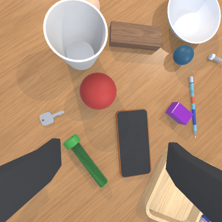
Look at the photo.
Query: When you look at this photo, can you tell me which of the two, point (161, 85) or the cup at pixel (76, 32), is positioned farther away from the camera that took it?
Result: Looks like point (161, 85).
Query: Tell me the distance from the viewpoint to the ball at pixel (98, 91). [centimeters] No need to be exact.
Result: Somewhere near 23cm.
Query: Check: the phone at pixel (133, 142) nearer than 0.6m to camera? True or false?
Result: true
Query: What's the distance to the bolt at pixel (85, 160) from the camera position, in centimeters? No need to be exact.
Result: Roughly 27cm.
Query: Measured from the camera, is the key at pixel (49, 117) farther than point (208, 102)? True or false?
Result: false
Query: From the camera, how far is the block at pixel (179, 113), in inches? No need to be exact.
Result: I'd estimate 12in.
